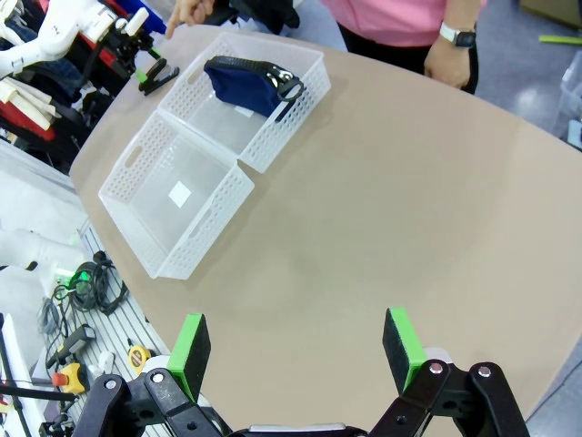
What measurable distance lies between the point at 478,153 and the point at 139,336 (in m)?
0.79

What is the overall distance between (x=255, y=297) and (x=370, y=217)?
0.633 ft

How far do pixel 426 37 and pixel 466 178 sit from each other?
1.074ft

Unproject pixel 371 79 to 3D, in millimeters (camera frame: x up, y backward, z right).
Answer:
(238, -499, 132)

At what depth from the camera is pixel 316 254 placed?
0.44 meters

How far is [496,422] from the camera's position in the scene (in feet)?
0.22

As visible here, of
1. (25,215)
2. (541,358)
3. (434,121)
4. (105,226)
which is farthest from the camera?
(25,215)

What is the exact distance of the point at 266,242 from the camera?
0.48 metres

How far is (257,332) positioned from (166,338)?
0.580 feet

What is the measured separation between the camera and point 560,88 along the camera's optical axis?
44.81 inches

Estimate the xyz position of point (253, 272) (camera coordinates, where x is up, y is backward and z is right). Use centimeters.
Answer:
(-6.9, -47.3, -5.5)

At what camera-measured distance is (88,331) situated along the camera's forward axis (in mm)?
767

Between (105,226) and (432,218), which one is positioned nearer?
(432,218)

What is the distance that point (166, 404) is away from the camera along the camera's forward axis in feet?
0.27

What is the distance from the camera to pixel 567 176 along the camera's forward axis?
12.63 inches

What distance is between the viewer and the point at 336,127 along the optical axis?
49.5cm

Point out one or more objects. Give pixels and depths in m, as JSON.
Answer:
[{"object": "pouch", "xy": [255, 82], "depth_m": 0.502}]

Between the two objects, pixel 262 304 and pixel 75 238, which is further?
pixel 75 238
